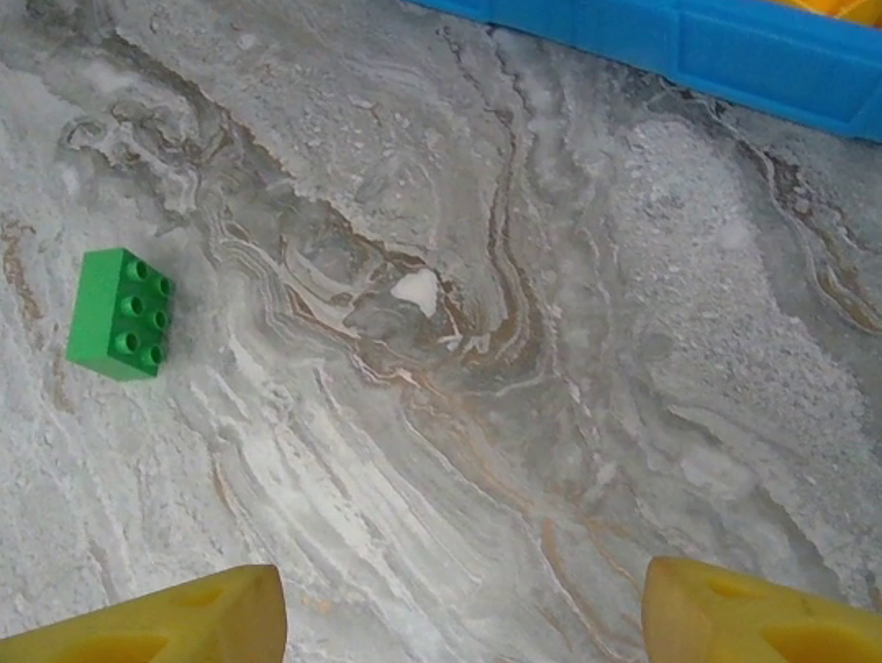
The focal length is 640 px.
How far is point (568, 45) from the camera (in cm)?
26.5
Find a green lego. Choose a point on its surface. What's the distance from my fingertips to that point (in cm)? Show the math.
Where the fingertips would meet: pixel (465, 592), depth ≈ 9.3 cm
Green lego: pixel (122, 317), depth ≈ 25.8 cm
Ahead = object depth − fingertip depth = 25.8 − 9.3 = 16.5 cm
Right of the fingertips ≈ -13.7 cm
Down from the fingertips ≈ -4.9 cm
Total distance = √(ahead² + right² + down²) = √(16.5² + (-13.7)² + (-4.9)²) = 22.0 cm
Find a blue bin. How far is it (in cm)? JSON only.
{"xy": [840, 77], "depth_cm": 20.9}
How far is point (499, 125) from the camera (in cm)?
28.7
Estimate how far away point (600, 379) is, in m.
0.241
